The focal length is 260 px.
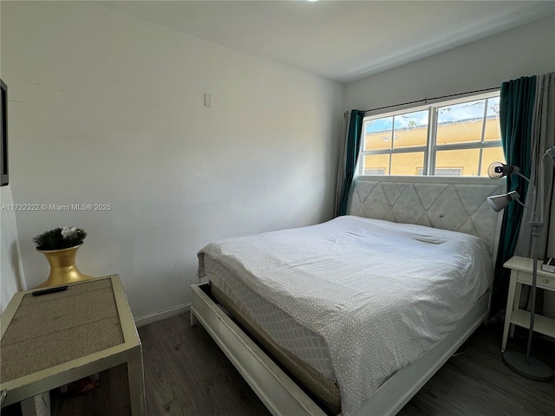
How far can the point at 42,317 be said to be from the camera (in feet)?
3.62

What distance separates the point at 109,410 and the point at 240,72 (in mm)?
2940

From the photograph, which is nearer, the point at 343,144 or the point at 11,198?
the point at 11,198

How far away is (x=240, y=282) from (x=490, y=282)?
85.4 inches

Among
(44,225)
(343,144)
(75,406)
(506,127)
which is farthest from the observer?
(343,144)

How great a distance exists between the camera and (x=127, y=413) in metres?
1.47

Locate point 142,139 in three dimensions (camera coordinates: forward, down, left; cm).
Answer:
(222, -60, 117)

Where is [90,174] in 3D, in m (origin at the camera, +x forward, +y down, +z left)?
(2.02, -0.26, 1.48)

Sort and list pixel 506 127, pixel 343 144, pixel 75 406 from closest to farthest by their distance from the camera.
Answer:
pixel 75 406 < pixel 506 127 < pixel 343 144

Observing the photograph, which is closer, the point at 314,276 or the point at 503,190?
the point at 314,276

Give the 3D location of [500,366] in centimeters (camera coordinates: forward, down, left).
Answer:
(184, 114, -161)

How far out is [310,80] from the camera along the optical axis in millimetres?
3273

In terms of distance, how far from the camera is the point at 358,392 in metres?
1.05

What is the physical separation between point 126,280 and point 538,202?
11.5 feet

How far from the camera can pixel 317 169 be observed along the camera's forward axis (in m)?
3.54

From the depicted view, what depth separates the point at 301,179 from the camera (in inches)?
133

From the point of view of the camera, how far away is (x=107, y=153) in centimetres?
208

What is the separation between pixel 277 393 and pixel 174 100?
238cm

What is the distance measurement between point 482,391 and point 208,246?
2124mm

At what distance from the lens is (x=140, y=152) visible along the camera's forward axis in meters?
2.22

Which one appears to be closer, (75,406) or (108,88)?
(75,406)

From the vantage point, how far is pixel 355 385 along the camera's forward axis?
1039 mm

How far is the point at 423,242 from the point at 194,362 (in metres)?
2.15
